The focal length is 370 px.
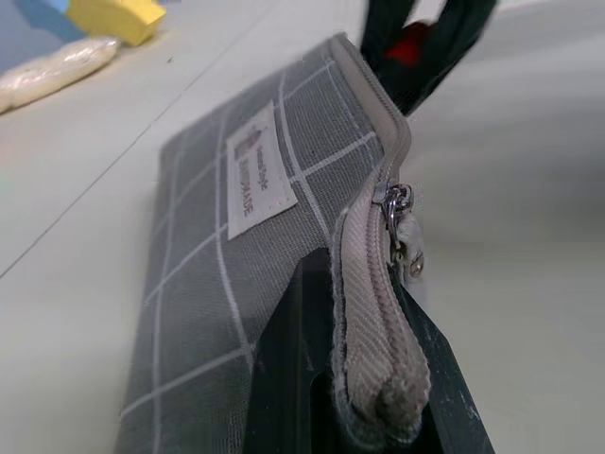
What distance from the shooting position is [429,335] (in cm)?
6.4

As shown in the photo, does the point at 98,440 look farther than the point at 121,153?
No

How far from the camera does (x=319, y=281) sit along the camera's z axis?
2.83 inches

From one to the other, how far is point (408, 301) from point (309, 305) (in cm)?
1.8

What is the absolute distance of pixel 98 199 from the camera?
10.15 inches

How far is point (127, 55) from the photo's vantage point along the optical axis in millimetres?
510

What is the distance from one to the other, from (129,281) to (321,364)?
0.157 m

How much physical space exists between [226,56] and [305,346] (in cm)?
41.7

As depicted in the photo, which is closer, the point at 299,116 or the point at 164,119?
the point at 299,116

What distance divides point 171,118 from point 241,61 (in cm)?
11.6

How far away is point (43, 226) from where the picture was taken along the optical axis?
0.250 m

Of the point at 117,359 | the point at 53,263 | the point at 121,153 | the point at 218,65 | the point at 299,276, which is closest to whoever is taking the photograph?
the point at 299,276

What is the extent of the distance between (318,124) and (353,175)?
0.104 feet

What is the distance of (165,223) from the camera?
0.180 metres

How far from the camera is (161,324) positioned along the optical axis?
0.136 metres

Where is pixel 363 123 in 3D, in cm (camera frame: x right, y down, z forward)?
(1.9, -3.3, 11.5)

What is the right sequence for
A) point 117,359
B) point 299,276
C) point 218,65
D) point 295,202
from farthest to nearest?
point 218,65 > point 117,359 > point 295,202 > point 299,276

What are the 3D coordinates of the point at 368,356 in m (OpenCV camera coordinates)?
(0.010, 0.020, 0.059)

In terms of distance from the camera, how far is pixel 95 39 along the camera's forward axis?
474 mm

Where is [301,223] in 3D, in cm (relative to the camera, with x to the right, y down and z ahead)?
(-0.1, -0.2, 11.2)

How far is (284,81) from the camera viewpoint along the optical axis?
0.524 ft

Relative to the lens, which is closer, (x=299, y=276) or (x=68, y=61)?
(x=299, y=276)

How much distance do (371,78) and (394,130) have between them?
0.087ft
